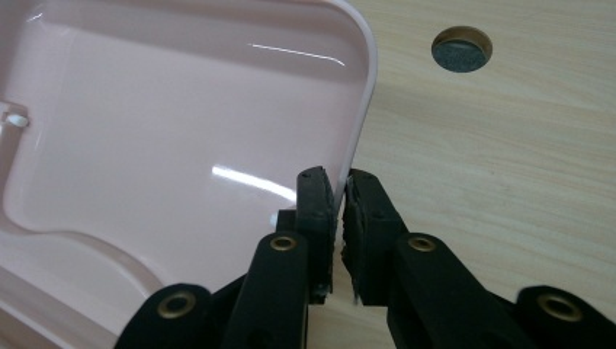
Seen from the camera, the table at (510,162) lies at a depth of 235 millimeters.
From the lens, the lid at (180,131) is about 189 millimeters away.
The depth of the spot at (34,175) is 204 millimeters.
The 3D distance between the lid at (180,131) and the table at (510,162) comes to 233 millimeters.
